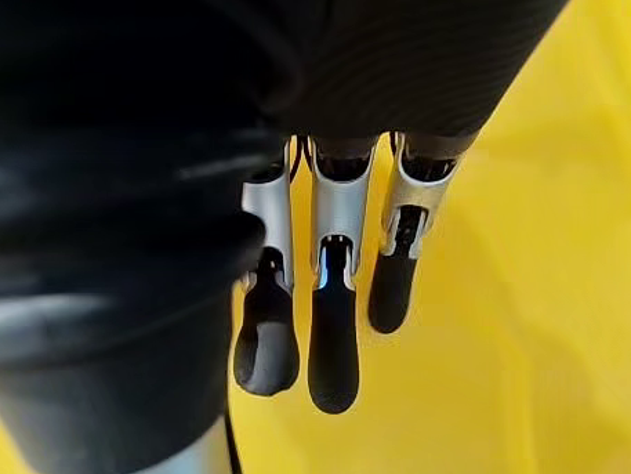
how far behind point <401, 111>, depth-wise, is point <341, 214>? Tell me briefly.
Just about 4.3 cm.
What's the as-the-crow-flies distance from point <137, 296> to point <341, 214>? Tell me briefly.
Best guess: 7.9 cm.
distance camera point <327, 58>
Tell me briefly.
Roughly 6.5 cm from the viewpoint.
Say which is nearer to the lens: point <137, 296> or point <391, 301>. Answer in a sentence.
The nearer one is point <137, 296>.
